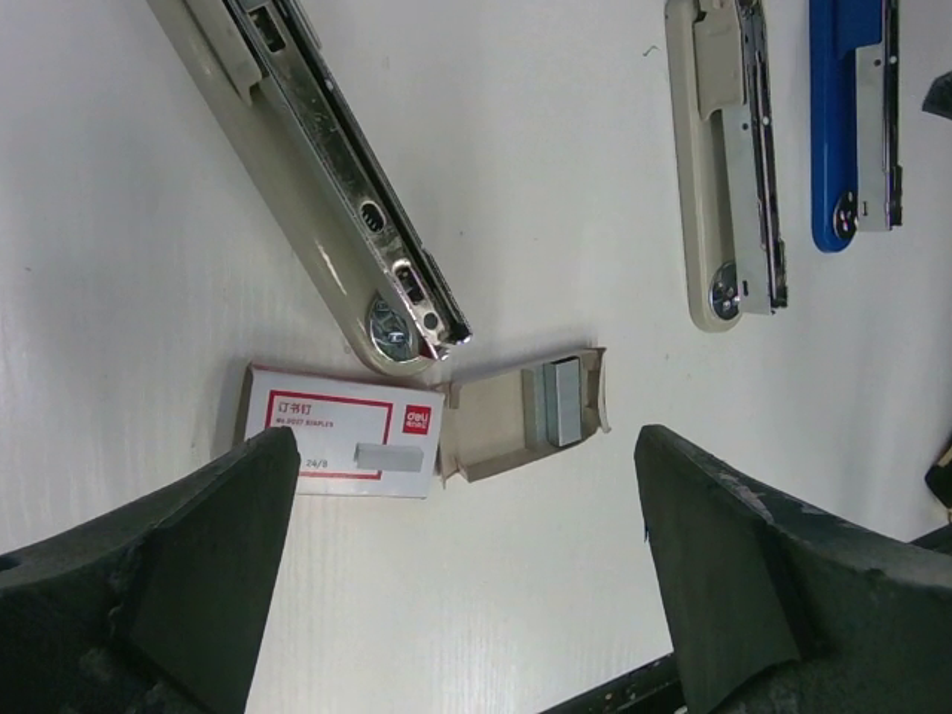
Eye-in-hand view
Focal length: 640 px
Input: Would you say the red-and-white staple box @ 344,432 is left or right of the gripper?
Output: Looks like left.
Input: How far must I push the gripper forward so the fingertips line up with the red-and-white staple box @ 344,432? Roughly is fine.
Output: 4cm ahead.
